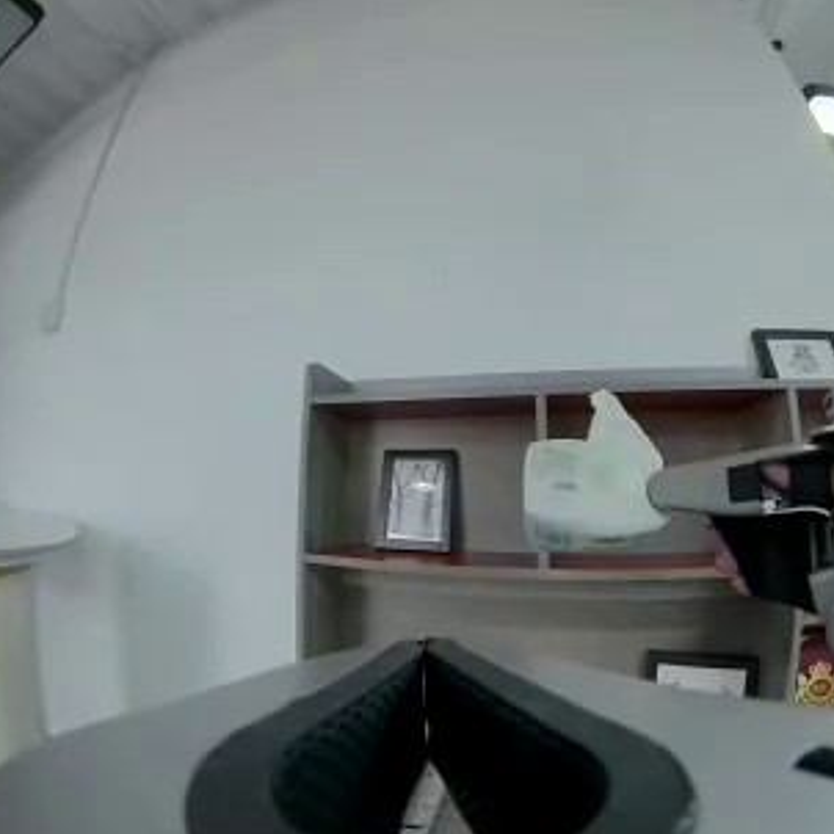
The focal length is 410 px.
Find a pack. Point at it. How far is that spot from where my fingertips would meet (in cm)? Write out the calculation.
Where the fingertips would meet: pixel (438, 616), depth ≈ 11.0 cm
Pack: pixel (592, 481), depth ≈ 27.0 cm
Forward = object depth - fingertip depth = 27.0 - 11.0 = 16.0 cm
Right of the fingertips ≈ 11.7 cm
Down from the fingertips ≈ -1.5 cm
Straight-line distance = sqrt(forward^2 + right^2 + down^2) = sqrt(16.0^2 + 11.7^2 + (-1.5)^2) = 19.9 cm
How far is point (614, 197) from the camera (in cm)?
61.5
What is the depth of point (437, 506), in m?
0.589
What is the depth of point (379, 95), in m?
0.801
